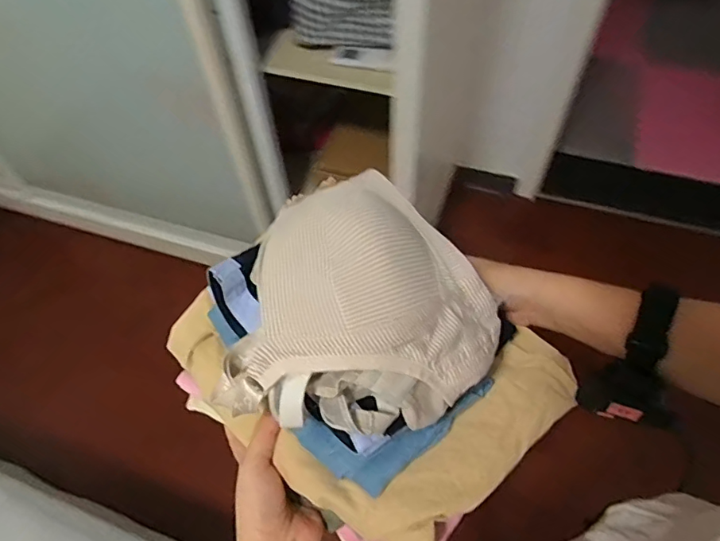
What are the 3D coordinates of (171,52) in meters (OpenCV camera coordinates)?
(-0.440, -0.509, 1.194)

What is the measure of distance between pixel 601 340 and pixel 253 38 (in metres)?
0.88

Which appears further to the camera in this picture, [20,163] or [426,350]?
[20,163]

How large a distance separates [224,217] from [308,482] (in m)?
1.28

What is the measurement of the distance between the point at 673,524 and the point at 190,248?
1.53 m

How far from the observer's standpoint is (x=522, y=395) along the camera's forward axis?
0.41 m

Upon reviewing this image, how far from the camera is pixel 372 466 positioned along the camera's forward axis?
362 mm

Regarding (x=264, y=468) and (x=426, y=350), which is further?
(x=264, y=468)

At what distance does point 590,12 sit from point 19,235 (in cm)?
205.5

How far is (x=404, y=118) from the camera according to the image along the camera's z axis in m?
0.97

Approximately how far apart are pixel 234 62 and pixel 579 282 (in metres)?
0.85

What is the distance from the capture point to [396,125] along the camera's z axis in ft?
3.32

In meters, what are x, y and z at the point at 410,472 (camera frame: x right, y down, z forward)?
(0.037, 0.148, 0.376)

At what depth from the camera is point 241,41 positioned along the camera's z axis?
986mm

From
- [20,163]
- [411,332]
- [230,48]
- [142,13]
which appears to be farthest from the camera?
[20,163]

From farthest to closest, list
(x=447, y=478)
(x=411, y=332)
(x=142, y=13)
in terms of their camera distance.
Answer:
1. (x=142, y=13)
2. (x=447, y=478)
3. (x=411, y=332)

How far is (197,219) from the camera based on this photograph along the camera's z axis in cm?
160.3

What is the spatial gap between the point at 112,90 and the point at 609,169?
5.791 feet

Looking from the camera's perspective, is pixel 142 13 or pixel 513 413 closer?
pixel 513 413

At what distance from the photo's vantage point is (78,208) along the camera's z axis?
171.9 cm

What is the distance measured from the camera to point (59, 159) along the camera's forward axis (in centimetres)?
158.2

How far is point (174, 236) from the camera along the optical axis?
1663 millimetres

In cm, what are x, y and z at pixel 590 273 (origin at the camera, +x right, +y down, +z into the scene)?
(89.4, 1.1, 198.3)
